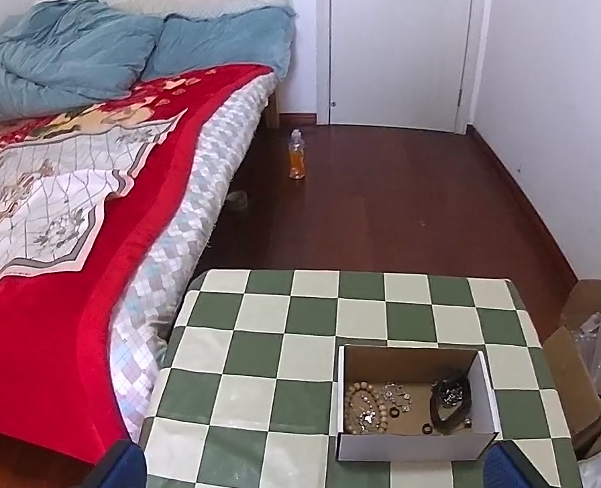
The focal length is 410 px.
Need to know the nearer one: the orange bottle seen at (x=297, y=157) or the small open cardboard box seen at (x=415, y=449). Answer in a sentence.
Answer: The nearer one is the small open cardboard box.
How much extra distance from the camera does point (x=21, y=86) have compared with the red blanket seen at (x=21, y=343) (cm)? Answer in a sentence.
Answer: Point (x=21, y=86) sits 101.5 centimetres further back.
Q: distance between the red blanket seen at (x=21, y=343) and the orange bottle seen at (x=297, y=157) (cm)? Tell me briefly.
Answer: Roughly 149.6 centimetres.
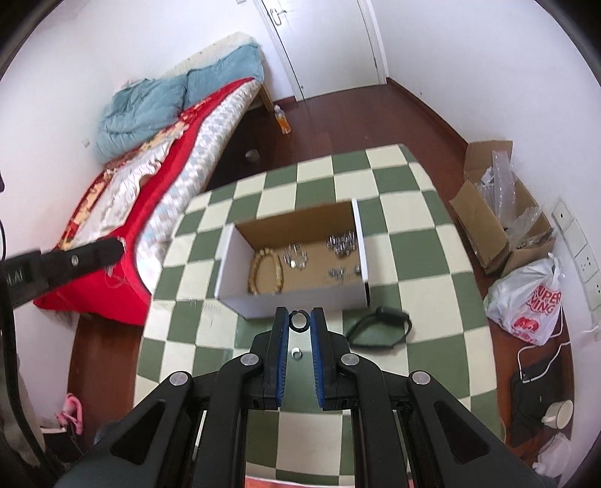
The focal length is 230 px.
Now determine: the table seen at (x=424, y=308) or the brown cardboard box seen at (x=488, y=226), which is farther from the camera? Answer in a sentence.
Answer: The brown cardboard box is deeper.
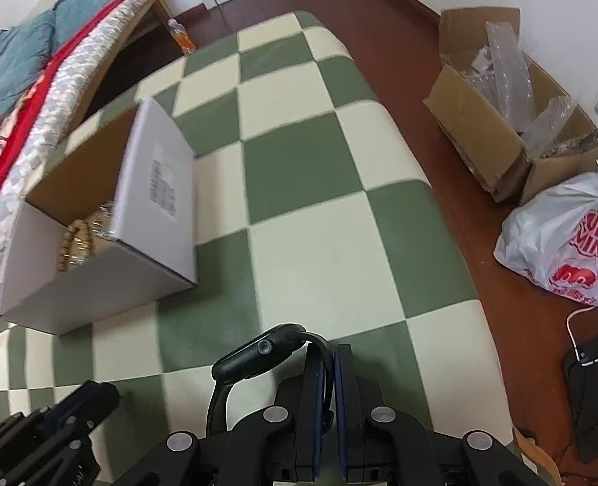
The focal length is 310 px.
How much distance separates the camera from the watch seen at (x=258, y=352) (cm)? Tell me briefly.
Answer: About 10.3 centimetres from the camera.
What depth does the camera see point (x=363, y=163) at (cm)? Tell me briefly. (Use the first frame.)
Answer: Approximately 205.4 centimetres.
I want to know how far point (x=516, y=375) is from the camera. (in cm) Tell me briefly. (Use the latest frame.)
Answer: Somewhere near 44.7 centimetres.
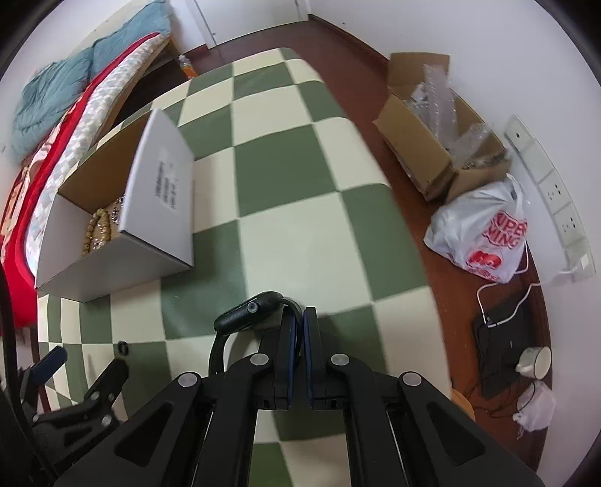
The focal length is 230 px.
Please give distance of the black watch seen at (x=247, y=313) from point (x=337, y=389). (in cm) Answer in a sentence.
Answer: My estimate is 5.5 centimetres.
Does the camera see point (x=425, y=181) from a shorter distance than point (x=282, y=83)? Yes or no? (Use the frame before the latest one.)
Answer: yes
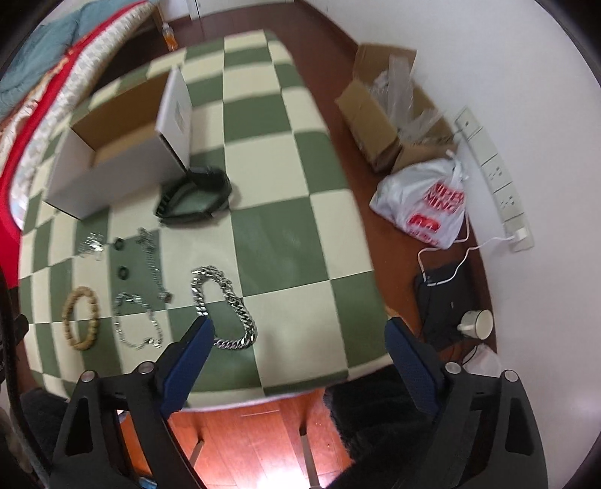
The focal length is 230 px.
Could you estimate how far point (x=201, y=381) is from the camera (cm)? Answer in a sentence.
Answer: The camera is 17.3 centimetres from point (x=201, y=381).
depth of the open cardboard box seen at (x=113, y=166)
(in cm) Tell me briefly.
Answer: 15.0 centimetres or so.
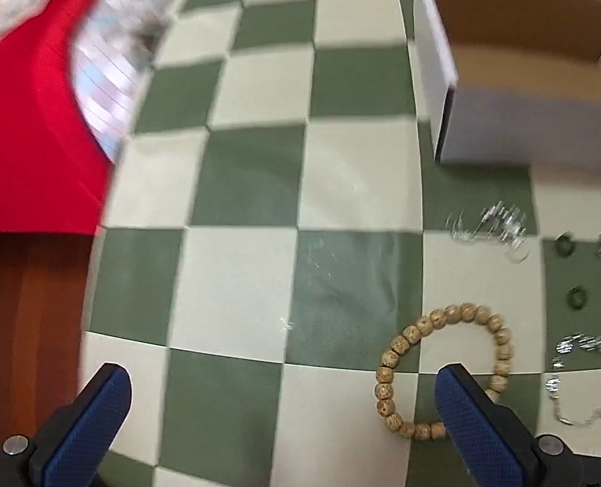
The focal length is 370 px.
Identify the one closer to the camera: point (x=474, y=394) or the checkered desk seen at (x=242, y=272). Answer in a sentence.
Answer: Point (x=474, y=394) is closer.
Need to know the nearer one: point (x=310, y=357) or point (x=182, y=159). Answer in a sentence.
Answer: Point (x=310, y=357) is closer to the camera.
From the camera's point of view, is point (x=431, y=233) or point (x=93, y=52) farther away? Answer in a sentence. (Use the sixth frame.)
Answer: The farther one is point (x=93, y=52).
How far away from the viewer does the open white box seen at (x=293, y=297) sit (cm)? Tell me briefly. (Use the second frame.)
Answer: 25.1 centimetres or so.
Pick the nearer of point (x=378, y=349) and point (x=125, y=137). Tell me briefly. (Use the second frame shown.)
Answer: point (x=378, y=349)
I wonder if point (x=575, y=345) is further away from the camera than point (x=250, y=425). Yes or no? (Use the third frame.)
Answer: yes
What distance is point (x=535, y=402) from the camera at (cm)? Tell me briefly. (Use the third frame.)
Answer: Approximately 41.0 centimetres.
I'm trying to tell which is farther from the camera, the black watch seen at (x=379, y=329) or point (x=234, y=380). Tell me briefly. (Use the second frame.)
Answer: Probably the black watch seen at (x=379, y=329).
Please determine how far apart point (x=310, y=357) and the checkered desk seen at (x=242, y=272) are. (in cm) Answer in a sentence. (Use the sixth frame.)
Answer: My estimate is 6.6 centimetres.
